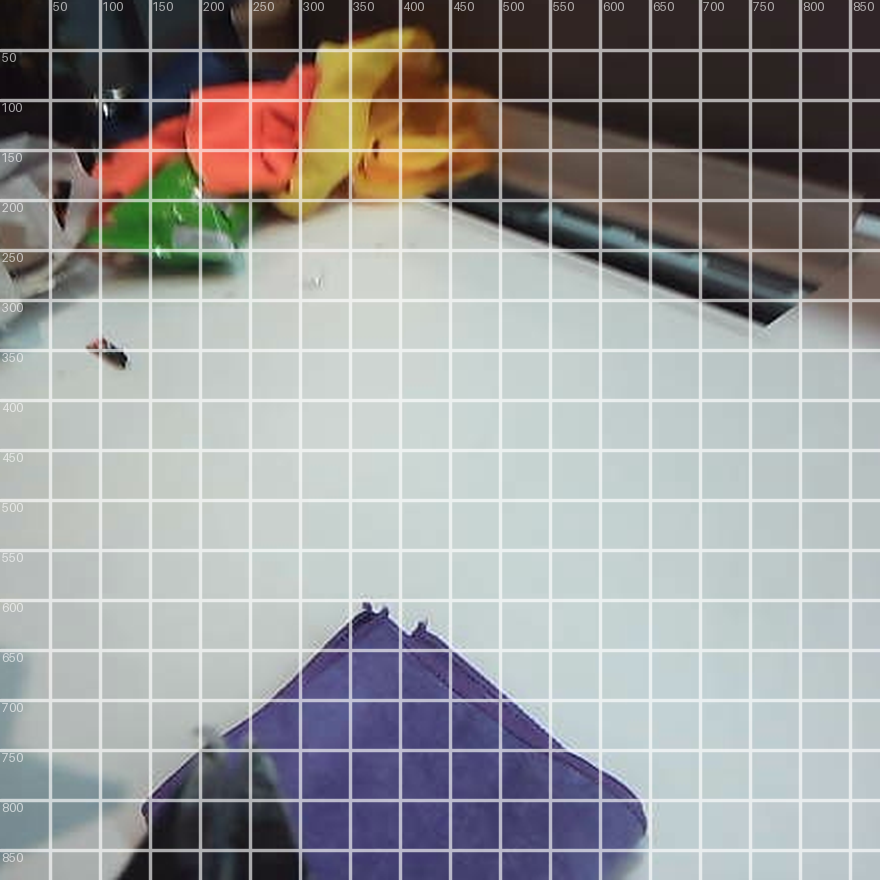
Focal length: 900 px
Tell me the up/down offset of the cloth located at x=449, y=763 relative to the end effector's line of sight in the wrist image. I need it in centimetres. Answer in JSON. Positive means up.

{"up_cm": -25.6}

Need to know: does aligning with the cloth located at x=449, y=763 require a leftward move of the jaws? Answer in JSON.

{"answer": false}

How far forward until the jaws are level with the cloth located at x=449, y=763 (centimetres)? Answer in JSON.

{"answer_cm": 19.0}

